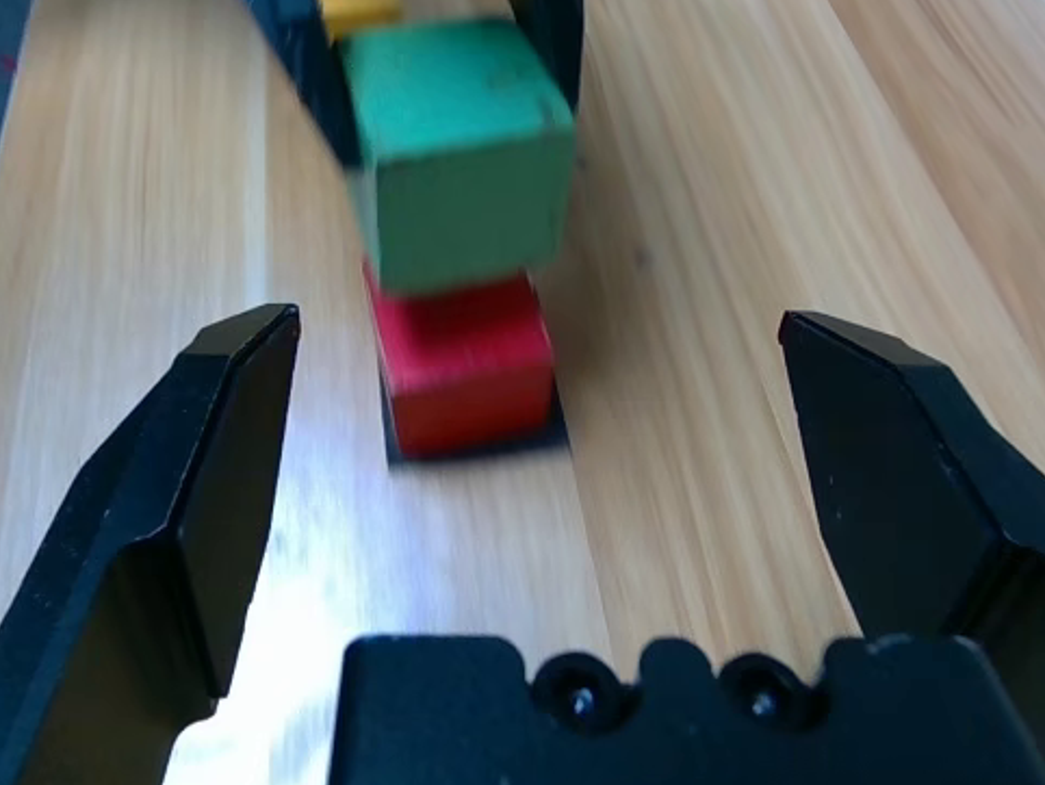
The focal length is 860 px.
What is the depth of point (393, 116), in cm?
16.8
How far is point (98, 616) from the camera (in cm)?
7.2
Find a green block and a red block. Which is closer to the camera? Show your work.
Green block: at (465, 122), depth ≈ 16.7 cm
Red block: at (465, 352), depth ≈ 19.7 cm
Comparison: 16.7 < 19.7
Closer to the camera: green block
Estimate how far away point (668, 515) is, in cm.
21.2
